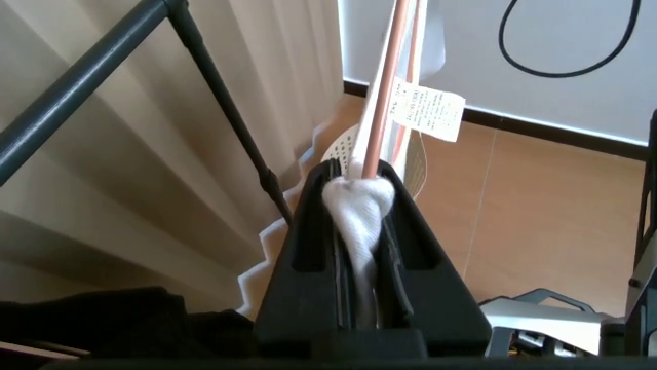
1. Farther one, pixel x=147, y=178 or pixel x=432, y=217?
pixel x=432, y=217
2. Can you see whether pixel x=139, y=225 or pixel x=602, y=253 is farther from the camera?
pixel x=602, y=253
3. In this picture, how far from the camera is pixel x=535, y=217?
approximately 1.32 metres
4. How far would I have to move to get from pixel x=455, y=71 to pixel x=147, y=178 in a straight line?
approximately 1.30 metres
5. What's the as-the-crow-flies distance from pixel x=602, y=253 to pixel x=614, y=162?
approximately 0.43 metres
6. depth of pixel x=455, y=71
approximately 1.45 metres
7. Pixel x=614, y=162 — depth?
approximately 1.38 metres
